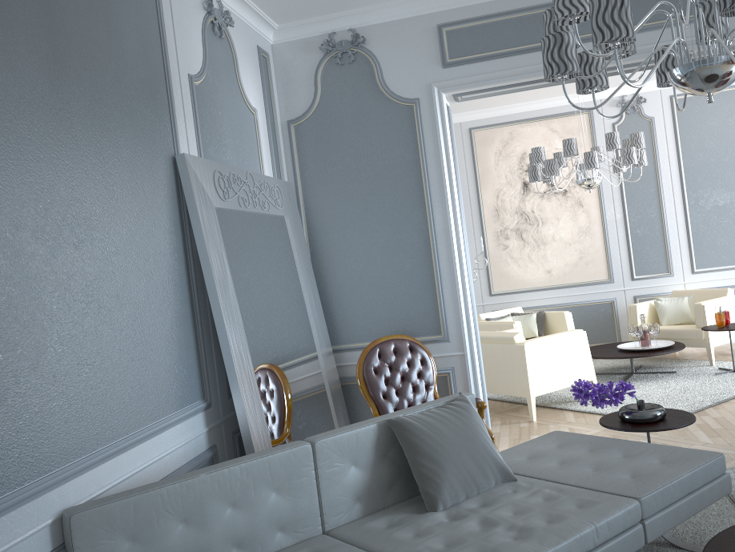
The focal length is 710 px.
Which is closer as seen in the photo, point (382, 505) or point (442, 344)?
point (382, 505)

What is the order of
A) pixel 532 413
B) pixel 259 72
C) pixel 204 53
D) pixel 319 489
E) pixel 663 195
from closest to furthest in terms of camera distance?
pixel 319 489
pixel 204 53
pixel 259 72
pixel 532 413
pixel 663 195

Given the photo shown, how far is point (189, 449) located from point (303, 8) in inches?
101

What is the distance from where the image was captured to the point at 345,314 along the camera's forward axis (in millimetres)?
4312

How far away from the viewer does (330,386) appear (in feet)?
13.3

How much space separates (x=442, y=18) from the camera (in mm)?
4115

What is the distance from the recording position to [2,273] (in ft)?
6.12

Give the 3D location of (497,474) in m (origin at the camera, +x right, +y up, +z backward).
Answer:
(0.48, -0.74, -2.65)

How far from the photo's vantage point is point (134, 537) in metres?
2.04

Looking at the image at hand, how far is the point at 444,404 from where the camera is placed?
2796 mm

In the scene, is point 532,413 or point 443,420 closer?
point 443,420

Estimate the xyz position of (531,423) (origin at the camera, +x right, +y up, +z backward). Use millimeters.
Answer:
(1150, -1034, -5009)

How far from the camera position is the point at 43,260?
80.0 inches

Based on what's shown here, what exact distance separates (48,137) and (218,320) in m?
1.02

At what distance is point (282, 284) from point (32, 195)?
1785 mm

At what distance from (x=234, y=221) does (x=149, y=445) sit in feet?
3.86

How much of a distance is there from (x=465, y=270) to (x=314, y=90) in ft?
4.66

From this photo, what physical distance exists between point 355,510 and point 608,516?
845 millimetres

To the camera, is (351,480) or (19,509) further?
(351,480)

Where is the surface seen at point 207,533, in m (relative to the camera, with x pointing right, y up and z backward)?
(-0.49, -0.78, -2.17)

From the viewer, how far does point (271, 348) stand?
132 inches

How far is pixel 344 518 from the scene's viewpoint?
2.47 m

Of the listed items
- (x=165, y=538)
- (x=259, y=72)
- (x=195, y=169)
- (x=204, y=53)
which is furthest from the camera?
(x=259, y=72)
